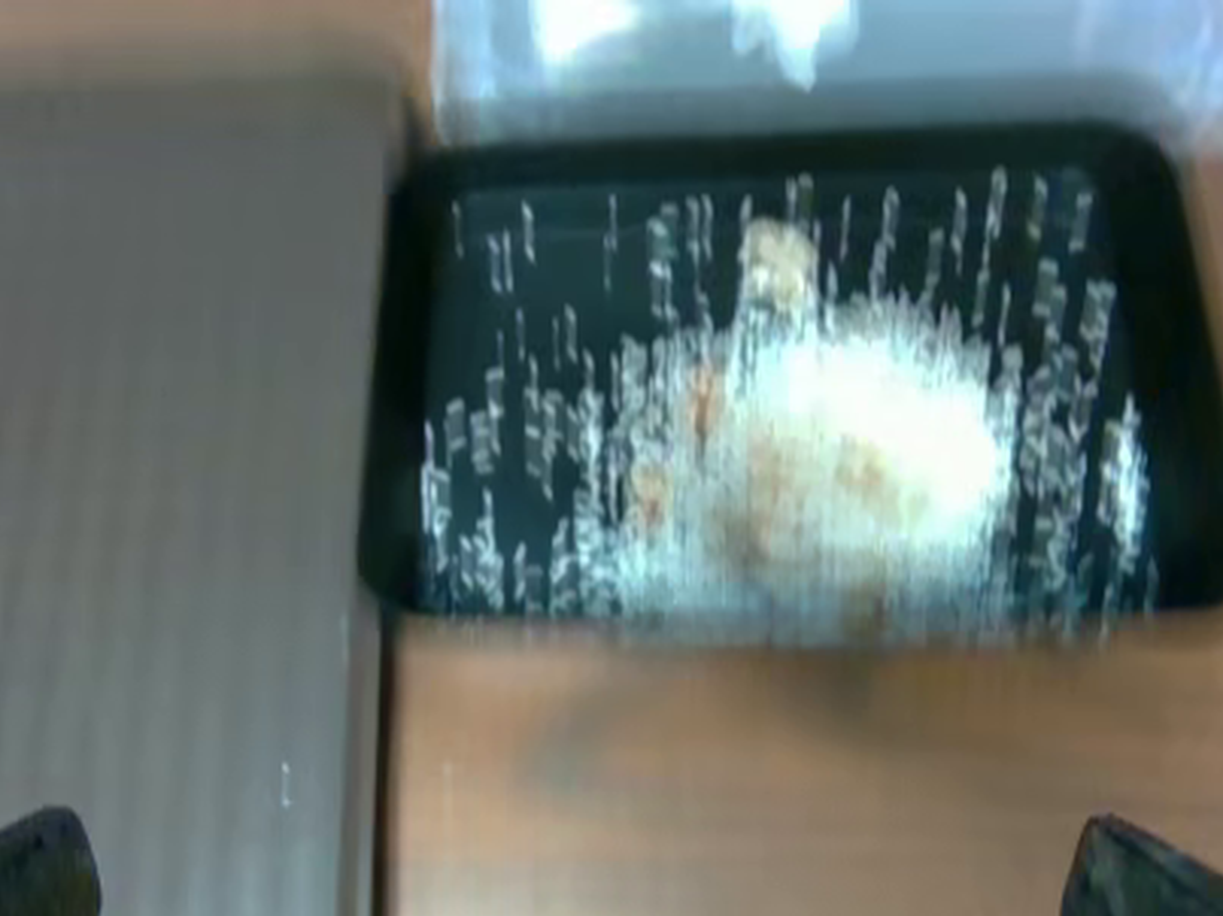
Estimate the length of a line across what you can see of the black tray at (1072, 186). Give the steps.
Real size ≈ 27.6 cm
Opposite edges: (374, 405), (1217, 372)
Size in the image = sqrt((1217 - 374)^2 + (405 - 372)^2) = 844 px
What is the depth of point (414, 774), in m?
0.33
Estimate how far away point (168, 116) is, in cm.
42.1
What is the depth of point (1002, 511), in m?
0.34
